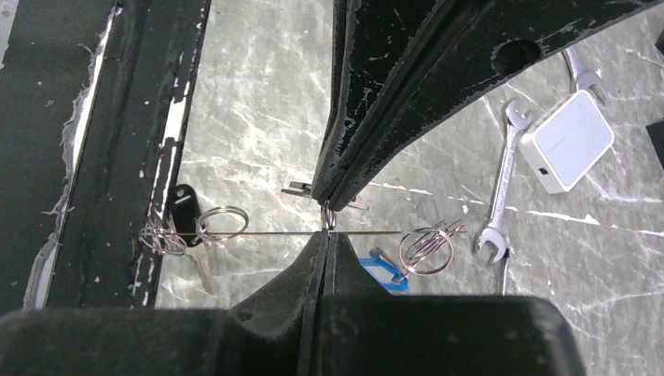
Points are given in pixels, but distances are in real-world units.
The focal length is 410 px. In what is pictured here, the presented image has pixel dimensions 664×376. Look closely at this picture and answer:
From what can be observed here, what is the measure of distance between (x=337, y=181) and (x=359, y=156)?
1.5 centimetres

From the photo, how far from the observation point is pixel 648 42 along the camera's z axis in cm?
50.4

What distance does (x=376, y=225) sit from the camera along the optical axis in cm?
35.1

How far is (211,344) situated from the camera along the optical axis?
33 millimetres

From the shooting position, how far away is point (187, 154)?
313mm

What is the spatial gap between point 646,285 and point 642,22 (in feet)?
1.099

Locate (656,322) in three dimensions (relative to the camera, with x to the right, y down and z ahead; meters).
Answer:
(0.367, 0.152, 0.438)

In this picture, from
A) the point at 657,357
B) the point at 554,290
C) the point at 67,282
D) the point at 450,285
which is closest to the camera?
the point at 67,282

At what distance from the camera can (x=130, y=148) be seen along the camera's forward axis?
0.982ft

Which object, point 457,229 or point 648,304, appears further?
point 648,304

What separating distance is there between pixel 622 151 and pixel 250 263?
0.443m

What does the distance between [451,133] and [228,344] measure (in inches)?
14.98

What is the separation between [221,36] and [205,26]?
0.014 m

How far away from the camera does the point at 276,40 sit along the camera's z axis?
348 mm

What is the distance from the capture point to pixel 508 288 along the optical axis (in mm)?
383

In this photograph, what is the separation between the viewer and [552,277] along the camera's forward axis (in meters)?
0.402

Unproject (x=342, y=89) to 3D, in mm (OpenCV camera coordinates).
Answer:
(3, -23, 95)

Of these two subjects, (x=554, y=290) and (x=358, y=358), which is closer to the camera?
(x=358, y=358)

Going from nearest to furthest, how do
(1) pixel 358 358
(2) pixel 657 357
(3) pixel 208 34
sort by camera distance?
(1) pixel 358 358, (3) pixel 208 34, (2) pixel 657 357

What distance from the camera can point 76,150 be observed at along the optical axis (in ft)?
0.940

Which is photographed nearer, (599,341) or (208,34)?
(208,34)

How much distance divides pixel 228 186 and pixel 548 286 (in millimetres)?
327

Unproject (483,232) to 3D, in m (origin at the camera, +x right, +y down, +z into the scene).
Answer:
(0.144, 0.043, 0.379)
